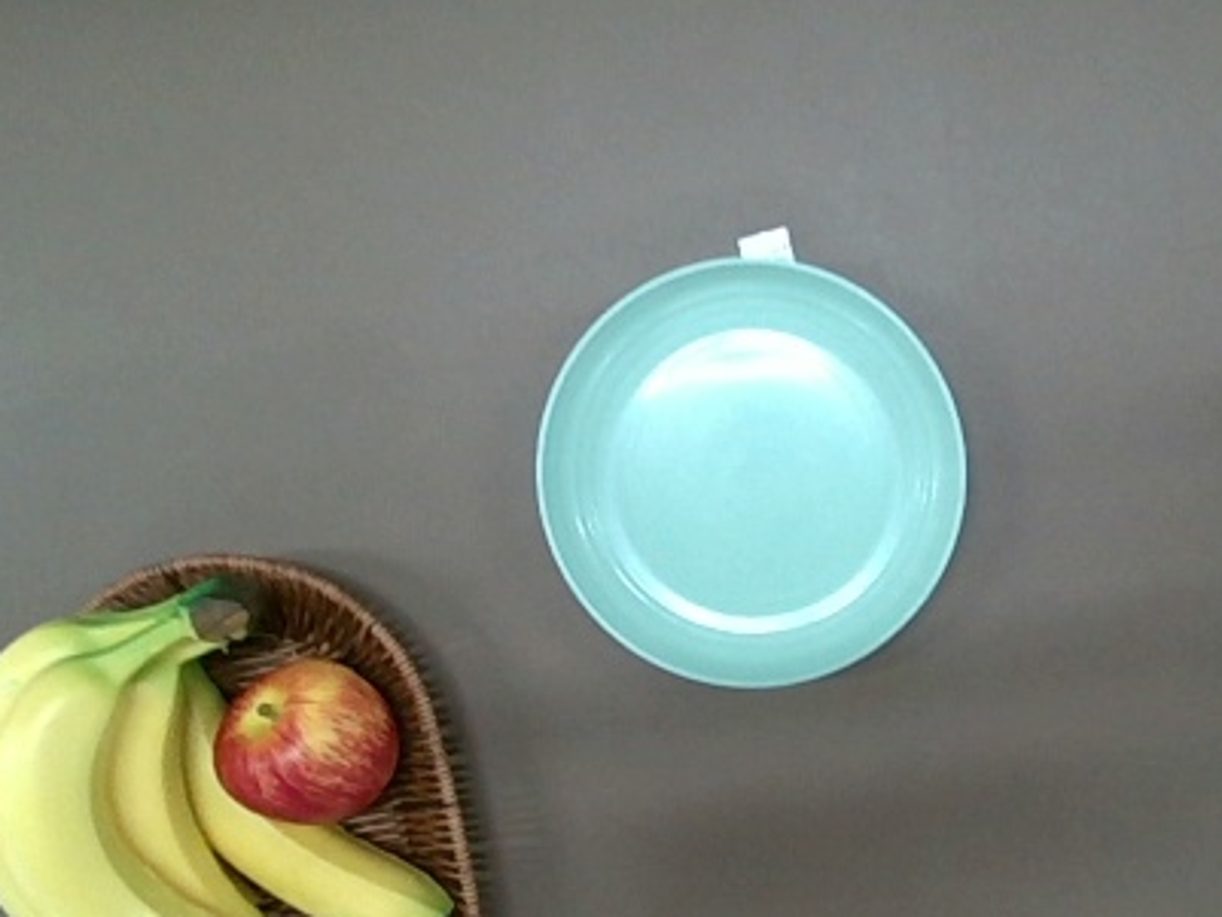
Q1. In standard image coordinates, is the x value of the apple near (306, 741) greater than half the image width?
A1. No

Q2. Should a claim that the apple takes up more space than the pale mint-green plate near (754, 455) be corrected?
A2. Yes

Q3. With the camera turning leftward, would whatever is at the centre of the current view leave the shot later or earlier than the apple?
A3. Earlier

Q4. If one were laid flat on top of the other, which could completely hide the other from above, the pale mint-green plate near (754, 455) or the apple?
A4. The pale mint-green plate

